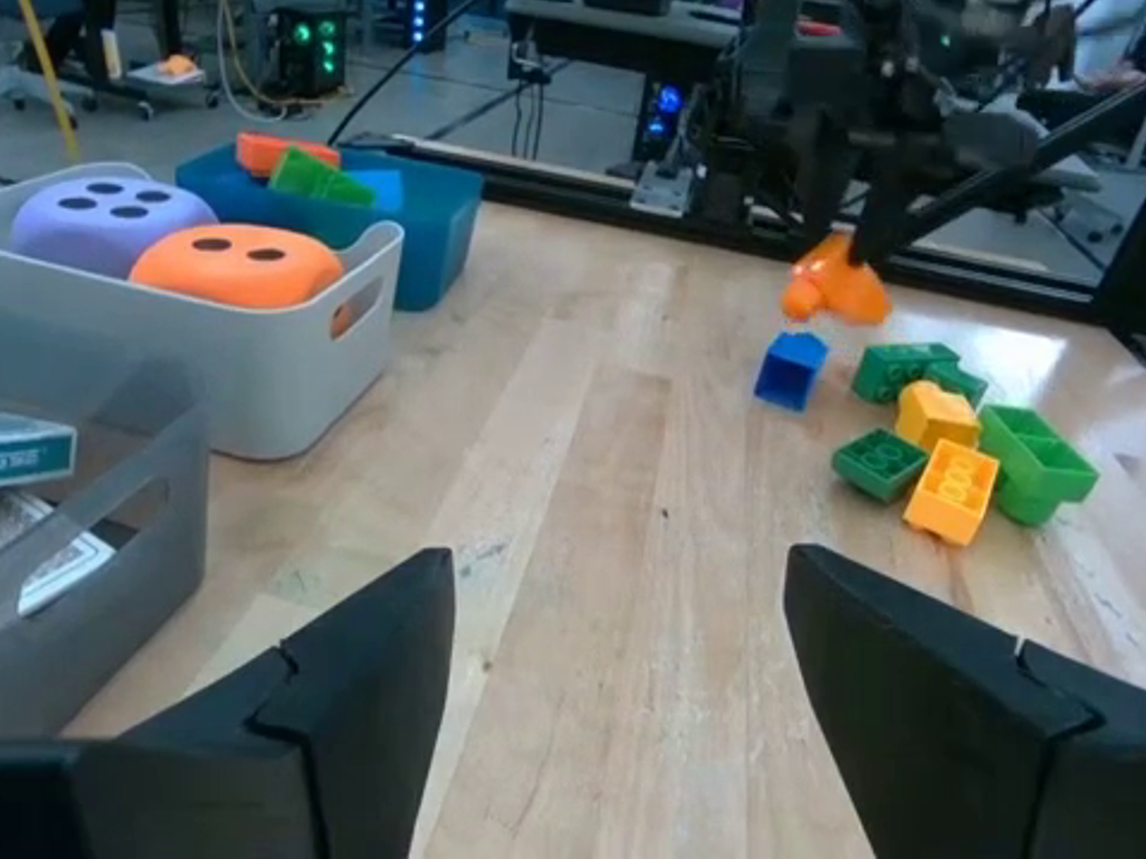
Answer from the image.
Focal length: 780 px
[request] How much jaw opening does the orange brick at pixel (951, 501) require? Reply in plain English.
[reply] Probably around 34 mm.
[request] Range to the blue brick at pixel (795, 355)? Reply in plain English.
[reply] About 479 mm.
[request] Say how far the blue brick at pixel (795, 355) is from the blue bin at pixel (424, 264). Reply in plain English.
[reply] About 244 mm apart.
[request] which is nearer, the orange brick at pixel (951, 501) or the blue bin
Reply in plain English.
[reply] Going with the orange brick.
